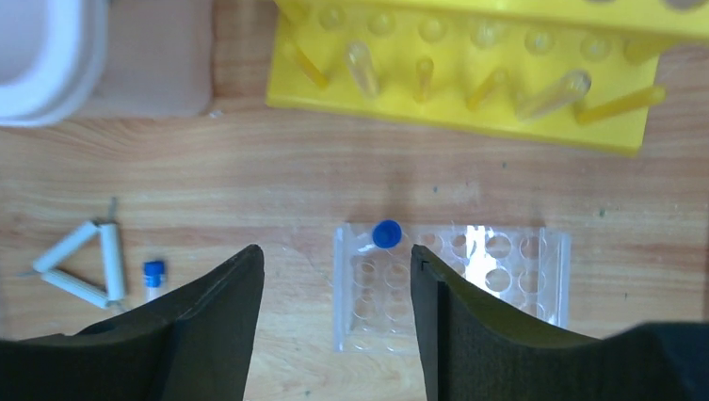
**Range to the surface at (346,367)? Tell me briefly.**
Maybe 0.276 metres.

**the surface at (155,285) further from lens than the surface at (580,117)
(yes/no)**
yes

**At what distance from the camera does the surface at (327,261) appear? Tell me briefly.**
Around 0.275 metres.

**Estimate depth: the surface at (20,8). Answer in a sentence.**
That's 0.296 metres.

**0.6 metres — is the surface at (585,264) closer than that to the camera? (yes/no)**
yes

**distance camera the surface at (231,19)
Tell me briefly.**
0.278 metres, roughly.

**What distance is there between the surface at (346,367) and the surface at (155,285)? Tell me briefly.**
About 0.146 metres, straight-line.

